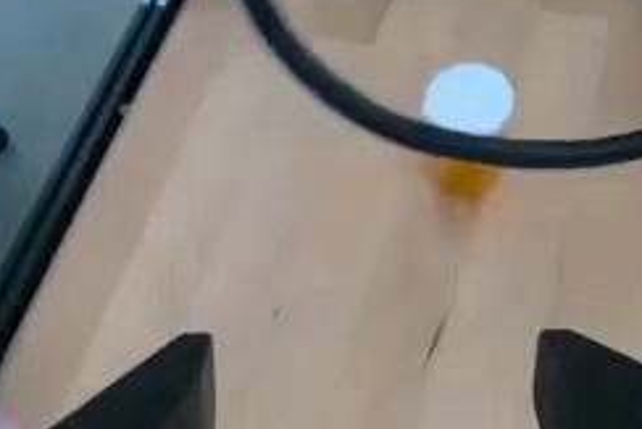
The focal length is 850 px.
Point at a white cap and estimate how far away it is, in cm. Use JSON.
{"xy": [467, 96], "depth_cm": 44.3}
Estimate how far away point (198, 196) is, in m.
0.522
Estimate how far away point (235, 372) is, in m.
0.464
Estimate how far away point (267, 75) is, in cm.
55.6
